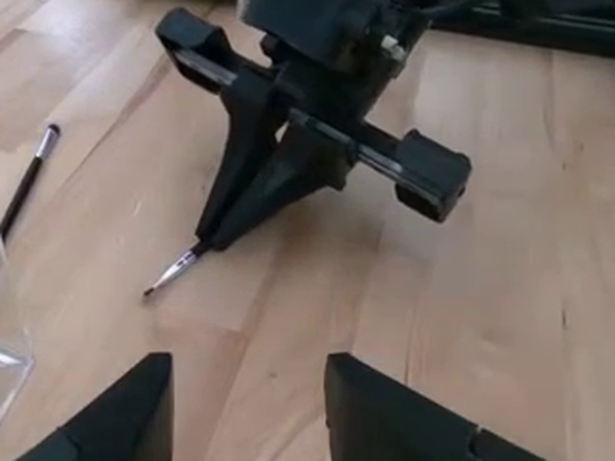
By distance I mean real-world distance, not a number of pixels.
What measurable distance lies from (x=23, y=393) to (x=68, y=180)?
0.149 meters

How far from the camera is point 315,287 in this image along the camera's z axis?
0.320 meters

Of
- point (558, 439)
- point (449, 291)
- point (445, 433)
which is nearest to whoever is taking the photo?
point (445, 433)

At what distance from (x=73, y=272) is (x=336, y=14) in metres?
0.176

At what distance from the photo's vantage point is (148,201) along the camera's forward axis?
0.351 meters

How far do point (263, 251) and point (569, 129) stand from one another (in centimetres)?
24.5

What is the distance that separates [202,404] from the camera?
0.853ft

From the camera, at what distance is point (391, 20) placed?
0.979 feet

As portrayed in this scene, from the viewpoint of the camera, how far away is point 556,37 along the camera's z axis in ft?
1.772

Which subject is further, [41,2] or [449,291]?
[41,2]

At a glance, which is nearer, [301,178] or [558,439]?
[558,439]

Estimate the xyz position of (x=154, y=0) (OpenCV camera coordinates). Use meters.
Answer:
(-0.136, -0.202, 0.545)

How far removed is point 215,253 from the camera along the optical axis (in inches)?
12.92

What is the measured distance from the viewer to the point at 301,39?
284 mm

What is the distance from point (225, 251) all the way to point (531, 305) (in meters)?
0.156

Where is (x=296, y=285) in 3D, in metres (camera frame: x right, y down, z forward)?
(-0.007, 0.029, 0.319)

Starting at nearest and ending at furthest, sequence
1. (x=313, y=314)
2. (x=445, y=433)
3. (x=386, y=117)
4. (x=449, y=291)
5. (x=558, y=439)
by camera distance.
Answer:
(x=445, y=433) < (x=558, y=439) < (x=313, y=314) < (x=449, y=291) < (x=386, y=117)

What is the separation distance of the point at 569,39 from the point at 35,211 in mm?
431

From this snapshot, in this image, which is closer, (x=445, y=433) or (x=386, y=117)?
(x=445, y=433)

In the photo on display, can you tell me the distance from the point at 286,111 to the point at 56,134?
0.162 metres

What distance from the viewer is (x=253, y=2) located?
290 mm

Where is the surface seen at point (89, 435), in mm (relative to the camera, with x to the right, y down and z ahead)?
(-26, 24, 68)

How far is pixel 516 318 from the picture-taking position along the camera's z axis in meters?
0.323
